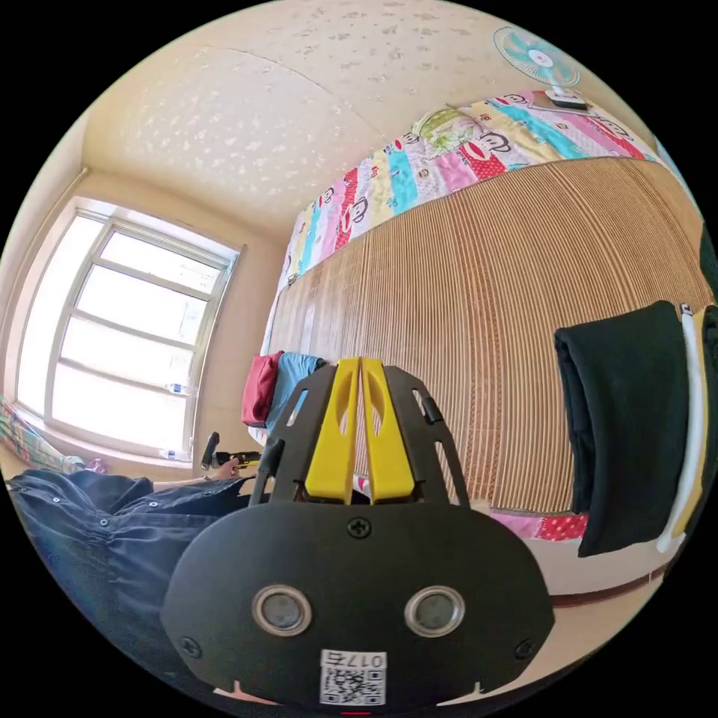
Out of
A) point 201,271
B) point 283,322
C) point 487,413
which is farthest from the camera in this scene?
point 201,271

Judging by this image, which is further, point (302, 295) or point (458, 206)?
point (302, 295)

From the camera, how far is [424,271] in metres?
0.486

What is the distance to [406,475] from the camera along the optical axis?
6.3cm

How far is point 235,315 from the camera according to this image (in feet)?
4.589

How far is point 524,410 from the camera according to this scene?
10.90 inches

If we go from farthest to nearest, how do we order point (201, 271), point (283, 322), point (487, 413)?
point (201, 271) → point (283, 322) → point (487, 413)

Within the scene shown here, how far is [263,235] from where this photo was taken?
152.5 cm

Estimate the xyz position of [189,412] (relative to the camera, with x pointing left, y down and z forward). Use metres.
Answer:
(1.231, 0.334, 1.206)

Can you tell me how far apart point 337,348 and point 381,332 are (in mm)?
174

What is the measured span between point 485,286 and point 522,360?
0.567ft

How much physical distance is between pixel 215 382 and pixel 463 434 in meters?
1.534

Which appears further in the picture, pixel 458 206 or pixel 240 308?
pixel 240 308

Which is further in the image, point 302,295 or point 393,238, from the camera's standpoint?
point 302,295

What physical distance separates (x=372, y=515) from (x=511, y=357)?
14.94 inches

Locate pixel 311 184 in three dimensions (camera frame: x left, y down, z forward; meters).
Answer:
(0.325, -1.248, 1.091)

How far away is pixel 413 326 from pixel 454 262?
18.8 centimetres

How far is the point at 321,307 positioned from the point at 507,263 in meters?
0.628

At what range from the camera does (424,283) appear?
0.479 m

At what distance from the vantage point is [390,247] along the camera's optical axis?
58.7 cm

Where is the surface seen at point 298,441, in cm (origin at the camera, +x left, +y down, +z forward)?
(2.2, 2.8, 7.2)

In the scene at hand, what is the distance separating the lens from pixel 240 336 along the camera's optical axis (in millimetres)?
1424

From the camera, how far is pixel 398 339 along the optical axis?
497 millimetres
